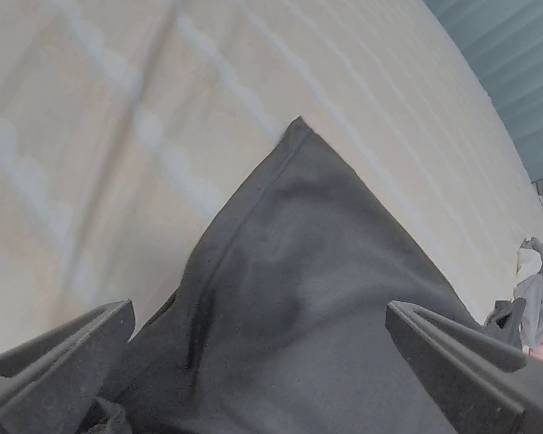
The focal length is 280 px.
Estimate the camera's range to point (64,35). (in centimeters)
12.1 cm
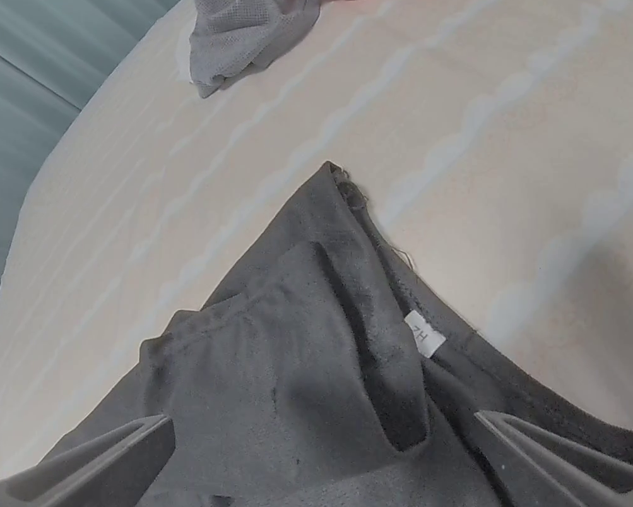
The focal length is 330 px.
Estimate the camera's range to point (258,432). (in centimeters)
12.7 cm
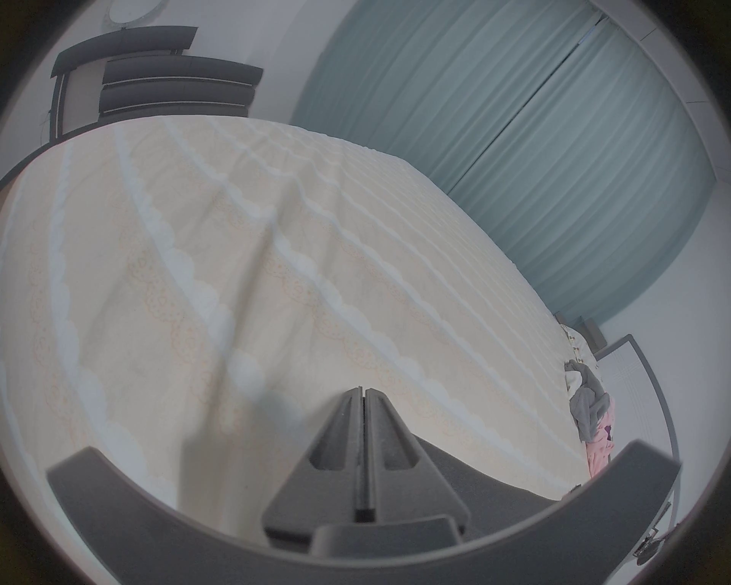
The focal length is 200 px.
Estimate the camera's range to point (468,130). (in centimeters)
100.3 cm
